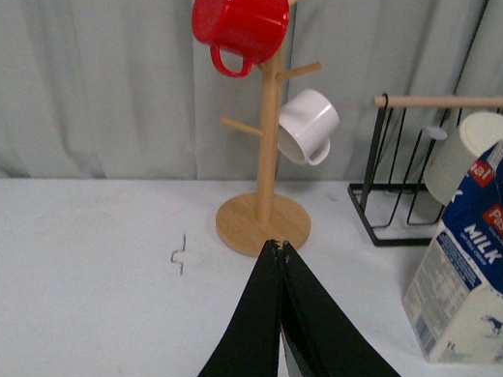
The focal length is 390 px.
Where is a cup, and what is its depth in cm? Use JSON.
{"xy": [240, 16], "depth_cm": 33.8}
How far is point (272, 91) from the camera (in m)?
0.416
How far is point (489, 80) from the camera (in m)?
0.514
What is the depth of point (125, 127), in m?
0.543
